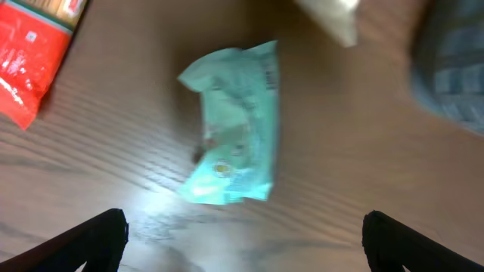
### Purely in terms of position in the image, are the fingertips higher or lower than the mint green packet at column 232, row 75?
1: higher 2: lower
2: lower

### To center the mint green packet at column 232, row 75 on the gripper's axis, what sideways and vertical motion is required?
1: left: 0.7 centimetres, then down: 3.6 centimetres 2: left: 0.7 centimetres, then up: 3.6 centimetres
2: left: 0.7 centimetres, then up: 3.6 centimetres

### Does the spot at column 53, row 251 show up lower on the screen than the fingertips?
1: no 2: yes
2: yes

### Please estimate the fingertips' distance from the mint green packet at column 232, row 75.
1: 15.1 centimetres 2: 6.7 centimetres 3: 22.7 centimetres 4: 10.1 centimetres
4: 10.1 centimetres

